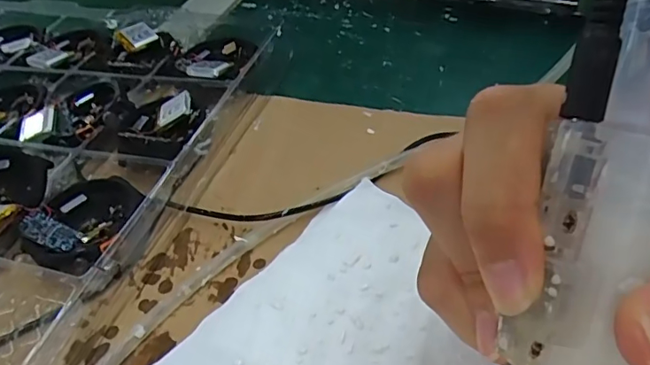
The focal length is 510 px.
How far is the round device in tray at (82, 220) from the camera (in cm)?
23.7
